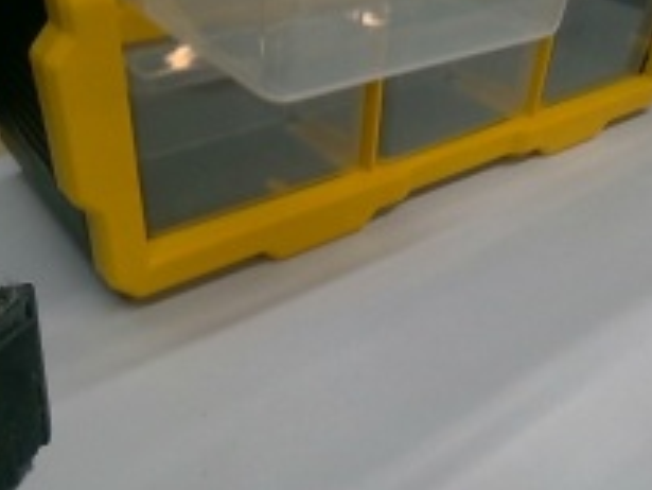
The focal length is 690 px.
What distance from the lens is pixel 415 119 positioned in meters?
0.348

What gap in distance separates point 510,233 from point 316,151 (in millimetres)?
107

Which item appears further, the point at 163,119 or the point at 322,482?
the point at 163,119

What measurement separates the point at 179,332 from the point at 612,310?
0.186 metres

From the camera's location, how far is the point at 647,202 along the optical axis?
0.381 m

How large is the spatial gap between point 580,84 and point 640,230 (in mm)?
116

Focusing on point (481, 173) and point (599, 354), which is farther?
point (481, 173)

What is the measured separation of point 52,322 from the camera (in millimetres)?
277

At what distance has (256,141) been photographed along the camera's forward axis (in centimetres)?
29.6

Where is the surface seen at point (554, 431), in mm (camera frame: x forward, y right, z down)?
(244, 82, 66)

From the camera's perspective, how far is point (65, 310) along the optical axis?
11.20 inches

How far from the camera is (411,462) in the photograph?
0.230m

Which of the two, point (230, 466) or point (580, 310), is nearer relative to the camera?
point (230, 466)

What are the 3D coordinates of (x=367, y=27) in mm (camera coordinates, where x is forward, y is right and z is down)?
(178, 11, -56)

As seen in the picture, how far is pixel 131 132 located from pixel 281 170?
0.087 meters

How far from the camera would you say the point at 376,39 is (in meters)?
0.181

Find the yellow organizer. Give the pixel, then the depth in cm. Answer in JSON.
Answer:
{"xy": [77, 122], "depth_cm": 22.6}

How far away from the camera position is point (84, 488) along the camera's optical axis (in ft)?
0.708
